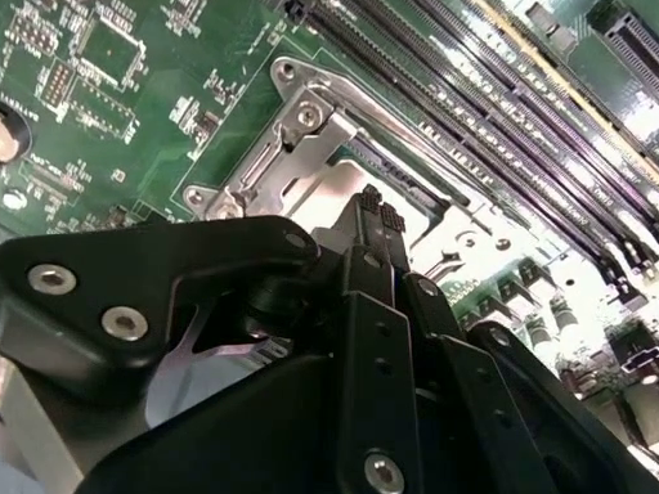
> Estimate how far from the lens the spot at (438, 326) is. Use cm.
~11.3 cm.
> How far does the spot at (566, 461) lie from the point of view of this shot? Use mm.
~95 mm.
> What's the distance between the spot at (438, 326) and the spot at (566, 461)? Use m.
~0.036 m.
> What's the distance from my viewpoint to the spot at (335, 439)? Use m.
~0.068 m.
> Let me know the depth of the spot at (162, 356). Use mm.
~74 mm.
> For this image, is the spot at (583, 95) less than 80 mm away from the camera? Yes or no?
No.
